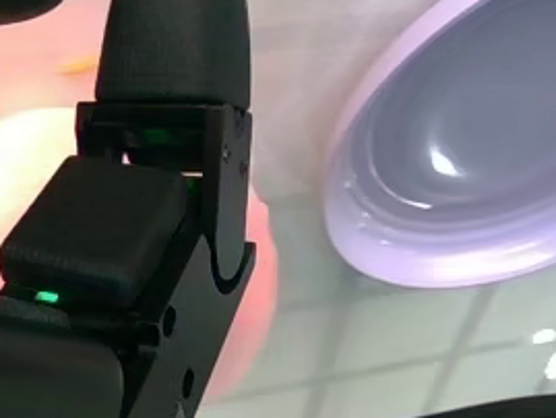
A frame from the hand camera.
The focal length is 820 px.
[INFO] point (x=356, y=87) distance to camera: 327 millimetres.
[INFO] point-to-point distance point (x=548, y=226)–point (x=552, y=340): 167 millimetres.
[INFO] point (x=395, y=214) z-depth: 381 millimetres.
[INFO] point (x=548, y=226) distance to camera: 411 millimetres.
